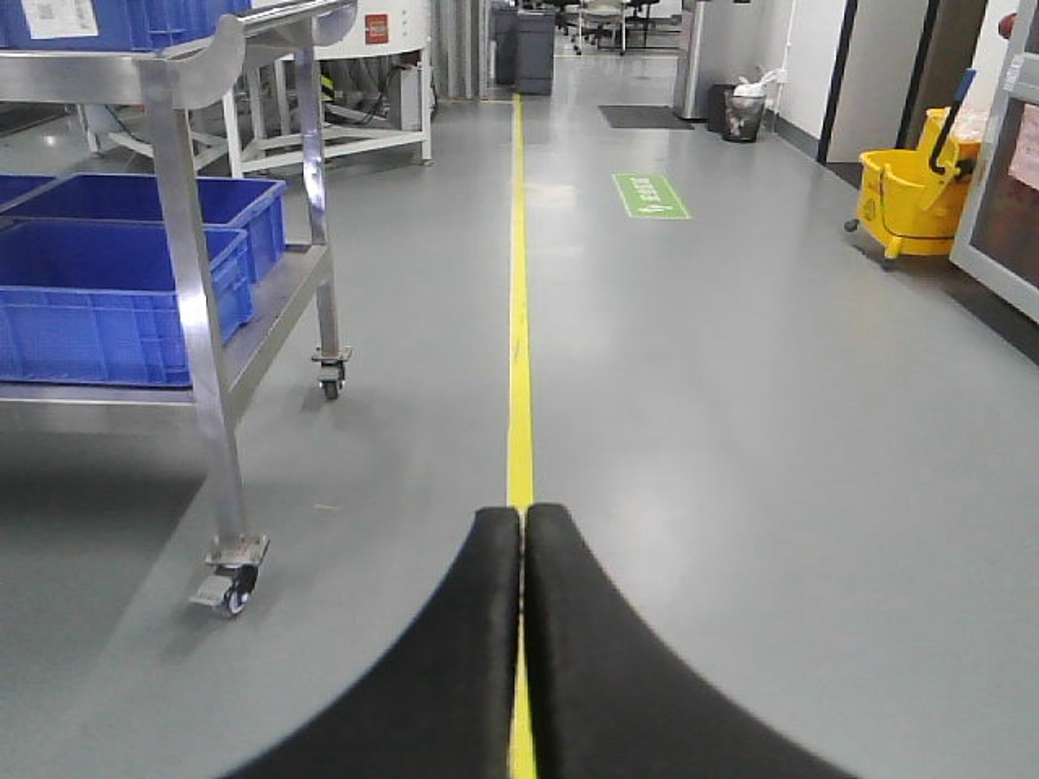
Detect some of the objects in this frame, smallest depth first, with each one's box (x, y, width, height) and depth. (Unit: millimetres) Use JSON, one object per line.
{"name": "metal cart", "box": [0, 0, 356, 615], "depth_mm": 1001}
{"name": "blue plastic bin", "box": [0, 221, 253, 165], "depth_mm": 1240}
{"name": "blue plastic bin", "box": [0, 174, 286, 108], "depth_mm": 1643}
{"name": "yellow mop bucket", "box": [844, 71, 137, 195], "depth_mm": 2836}

